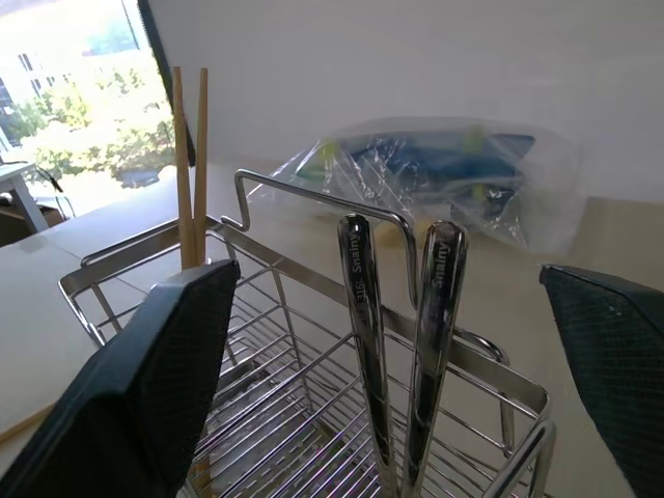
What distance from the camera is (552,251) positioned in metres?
0.396

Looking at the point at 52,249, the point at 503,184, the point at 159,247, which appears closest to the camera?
the point at 159,247

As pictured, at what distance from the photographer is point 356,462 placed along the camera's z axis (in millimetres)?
244

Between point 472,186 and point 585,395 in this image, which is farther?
point 472,186

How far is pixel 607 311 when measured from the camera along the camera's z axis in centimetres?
7.5

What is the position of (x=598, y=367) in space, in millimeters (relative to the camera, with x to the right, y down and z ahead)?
(51, 22, 77)

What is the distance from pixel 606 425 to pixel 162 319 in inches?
3.17

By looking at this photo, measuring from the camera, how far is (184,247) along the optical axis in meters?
0.239

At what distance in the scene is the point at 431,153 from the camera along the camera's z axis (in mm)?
476

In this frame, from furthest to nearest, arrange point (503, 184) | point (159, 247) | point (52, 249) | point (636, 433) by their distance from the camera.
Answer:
point (52, 249) → point (503, 184) → point (159, 247) → point (636, 433)

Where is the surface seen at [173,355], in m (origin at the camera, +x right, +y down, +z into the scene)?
(-0.025, 0.017, 0.065)

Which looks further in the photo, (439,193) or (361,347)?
(439,193)

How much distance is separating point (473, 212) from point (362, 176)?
0.449 ft

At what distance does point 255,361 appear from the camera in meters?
0.333

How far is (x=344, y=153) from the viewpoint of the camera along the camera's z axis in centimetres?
52.6

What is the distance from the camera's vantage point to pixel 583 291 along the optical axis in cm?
8.3

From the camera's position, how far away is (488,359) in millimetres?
118

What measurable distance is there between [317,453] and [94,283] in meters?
0.160

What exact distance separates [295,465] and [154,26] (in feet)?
3.633

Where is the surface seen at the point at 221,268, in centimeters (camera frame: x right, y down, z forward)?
(-2.3, 0.4, 9.0)

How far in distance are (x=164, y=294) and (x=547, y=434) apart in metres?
0.108

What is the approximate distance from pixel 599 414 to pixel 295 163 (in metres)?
0.515
